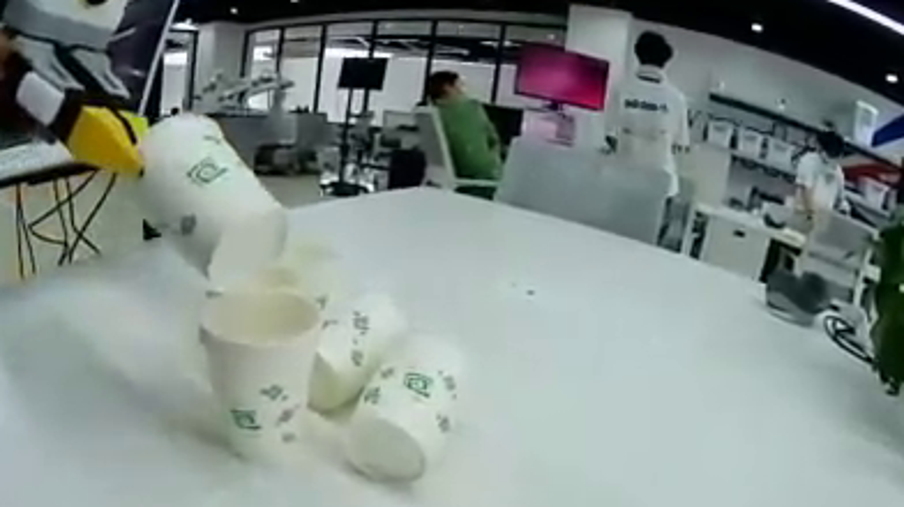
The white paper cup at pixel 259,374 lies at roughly 256 mm from the camera.
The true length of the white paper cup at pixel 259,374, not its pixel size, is 101 mm.
